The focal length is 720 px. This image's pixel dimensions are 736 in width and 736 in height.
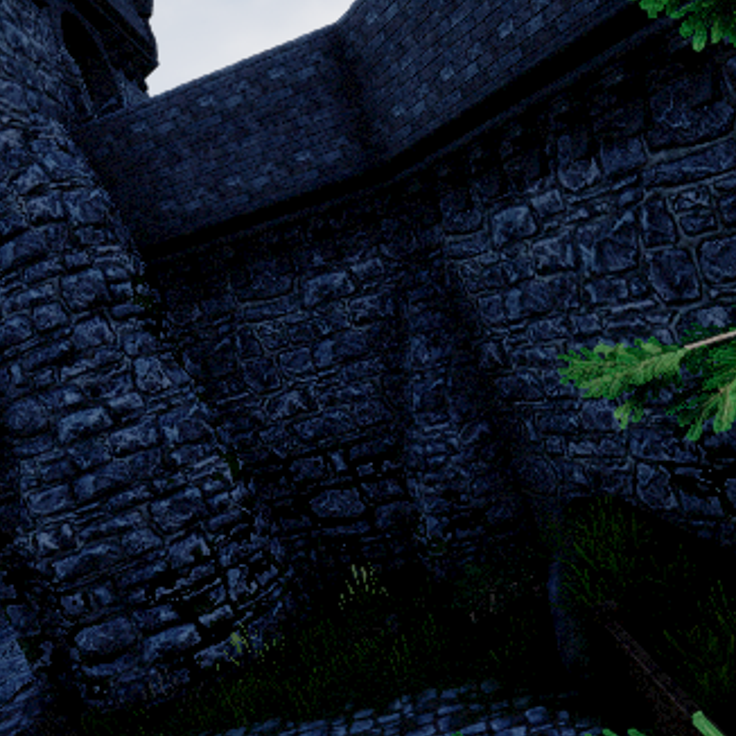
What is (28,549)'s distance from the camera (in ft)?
45.6

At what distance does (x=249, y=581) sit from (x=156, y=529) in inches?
78.6

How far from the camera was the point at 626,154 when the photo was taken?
31.1 ft

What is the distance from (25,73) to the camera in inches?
576

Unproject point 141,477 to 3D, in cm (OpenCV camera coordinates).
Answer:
(-386, 199, 1312)

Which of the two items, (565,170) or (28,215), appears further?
(28,215)

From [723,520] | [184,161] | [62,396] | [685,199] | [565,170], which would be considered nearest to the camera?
[685,199]

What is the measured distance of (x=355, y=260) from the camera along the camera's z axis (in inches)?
586

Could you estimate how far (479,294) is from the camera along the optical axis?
43.2 feet

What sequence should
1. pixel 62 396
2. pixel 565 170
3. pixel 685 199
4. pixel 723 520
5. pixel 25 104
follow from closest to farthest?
pixel 685 199 < pixel 723 520 < pixel 565 170 < pixel 62 396 < pixel 25 104

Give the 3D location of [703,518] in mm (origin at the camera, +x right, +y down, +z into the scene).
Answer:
(4970, 2228, 9946)

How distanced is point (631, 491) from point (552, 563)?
5.93 ft

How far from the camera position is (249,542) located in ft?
46.1

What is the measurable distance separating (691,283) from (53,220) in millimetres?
10571

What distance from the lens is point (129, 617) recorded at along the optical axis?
13.4 m

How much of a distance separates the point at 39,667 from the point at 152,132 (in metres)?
10.6

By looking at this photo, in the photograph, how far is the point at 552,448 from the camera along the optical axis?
41.3 ft

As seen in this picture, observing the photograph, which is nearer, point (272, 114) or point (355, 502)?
point (272, 114)

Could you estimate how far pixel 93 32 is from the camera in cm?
1932

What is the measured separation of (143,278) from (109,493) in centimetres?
408

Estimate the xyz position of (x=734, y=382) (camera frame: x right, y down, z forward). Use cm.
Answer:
(136, 6, 253)

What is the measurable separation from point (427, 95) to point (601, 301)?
14.5 ft

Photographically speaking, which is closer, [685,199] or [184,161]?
[685,199]
